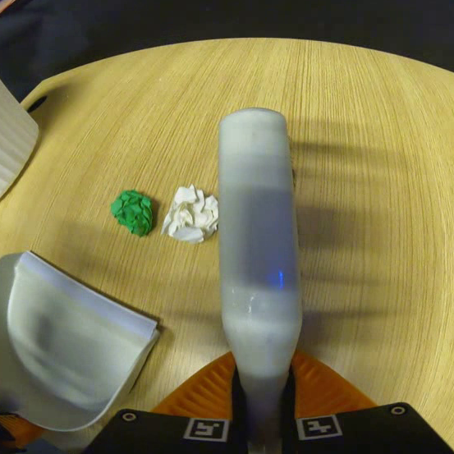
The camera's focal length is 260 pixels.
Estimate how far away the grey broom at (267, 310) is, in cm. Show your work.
True size ≈ 3.5 cm
Opposite edges: (221, 313), (300, 309)
Size in the image = √((300 − 221)² + (313 − 309)²) = 79 px
Distance from the camera = focal length × true size ÷ size in the image = 260 × 3.5 ÷ 79 = 11.5 cm
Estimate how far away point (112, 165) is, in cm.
24.5
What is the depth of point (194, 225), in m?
0.19
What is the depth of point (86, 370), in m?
0.17
